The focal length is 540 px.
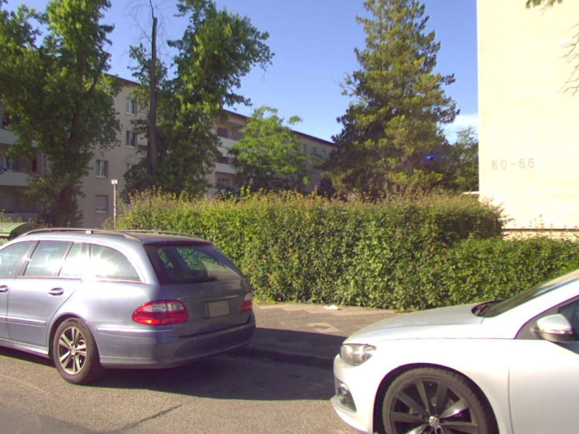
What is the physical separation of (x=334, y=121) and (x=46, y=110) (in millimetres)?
15464

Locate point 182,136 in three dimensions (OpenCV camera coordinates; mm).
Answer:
(-5639, -4128, 27830)

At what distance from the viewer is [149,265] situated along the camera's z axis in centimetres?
478

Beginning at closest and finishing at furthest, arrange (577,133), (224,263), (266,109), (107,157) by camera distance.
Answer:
(224,263), (577,133), (266,109), (107,157)

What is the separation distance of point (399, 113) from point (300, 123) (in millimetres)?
11318

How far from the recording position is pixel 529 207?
1696 cm

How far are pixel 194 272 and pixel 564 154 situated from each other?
1468cm

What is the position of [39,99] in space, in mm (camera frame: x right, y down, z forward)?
(-13851, -6296, 28519)

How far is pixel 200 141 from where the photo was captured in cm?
2819

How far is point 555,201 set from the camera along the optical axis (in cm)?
1664

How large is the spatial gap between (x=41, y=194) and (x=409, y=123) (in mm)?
19349

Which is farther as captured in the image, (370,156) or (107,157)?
(107,157)

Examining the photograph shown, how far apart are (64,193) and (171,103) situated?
7531 mm

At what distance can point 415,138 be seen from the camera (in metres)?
27.2

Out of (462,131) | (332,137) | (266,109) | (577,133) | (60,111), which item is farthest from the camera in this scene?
(266,109)

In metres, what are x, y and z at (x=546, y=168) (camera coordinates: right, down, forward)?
(7.59, -1.41, 16.76)

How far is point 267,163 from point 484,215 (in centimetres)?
2923

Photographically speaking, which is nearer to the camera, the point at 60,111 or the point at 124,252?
the point at 124,252

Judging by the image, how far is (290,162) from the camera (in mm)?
38732

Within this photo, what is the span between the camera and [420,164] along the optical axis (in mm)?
27645

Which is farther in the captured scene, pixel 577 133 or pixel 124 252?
pixel 577 133

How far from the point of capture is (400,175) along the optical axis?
2671 cm

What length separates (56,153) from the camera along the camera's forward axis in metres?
28.0
